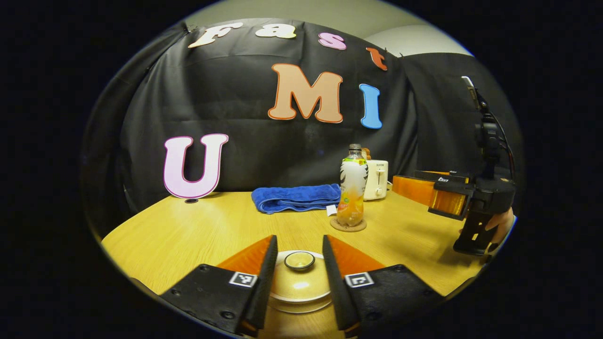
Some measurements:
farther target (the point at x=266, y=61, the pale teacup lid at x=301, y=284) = point at x=266, y=61
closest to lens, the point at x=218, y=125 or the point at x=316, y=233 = point at x=316, y=233
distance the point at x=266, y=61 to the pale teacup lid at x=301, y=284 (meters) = 0.81
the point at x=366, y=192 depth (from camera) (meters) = 0.49
